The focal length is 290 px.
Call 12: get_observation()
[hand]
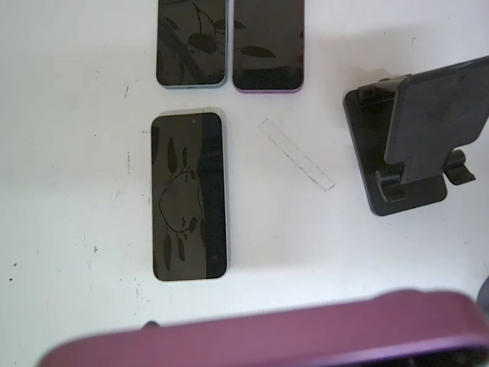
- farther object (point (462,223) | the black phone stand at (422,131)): Point (462,223).
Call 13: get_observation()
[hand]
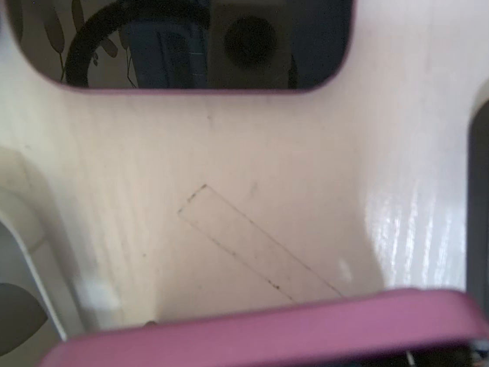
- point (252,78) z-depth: 6.8 centimeters.
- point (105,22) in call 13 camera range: 6.5 centimeters.
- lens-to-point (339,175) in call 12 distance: 27.0 centimeters.
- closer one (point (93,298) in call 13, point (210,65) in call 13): Point (210,65) in call 13.
